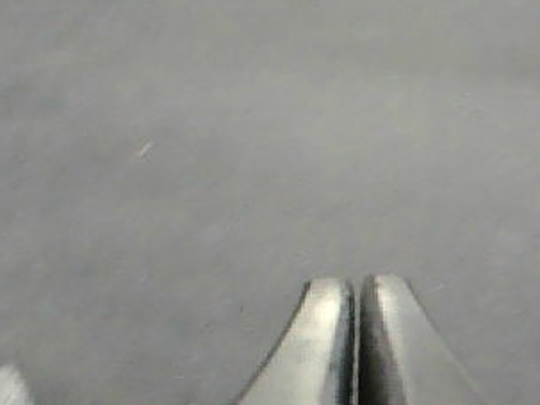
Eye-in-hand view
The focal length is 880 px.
1. Could you estimate how far the spot at 8,222 is from the camera? (in millimeters) Return JSON.
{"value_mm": 568}
2. Can you tell how far the spot at 111,347 is from the camera? (in millimeters) Return JSON.
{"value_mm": 480}
3. Distance from the spot at 82,347 to the spot at 90,161? (in millimeters) Return JSON.
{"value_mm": 169}
4. depth of the spot at 469,188
(in millimeters) Return JSON.
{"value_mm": 562}
5. Estimate how far the spot at 111,347 lies from the spot at 8,222 in the physical scene. (in millimeters) Return JSON.
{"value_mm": 134}
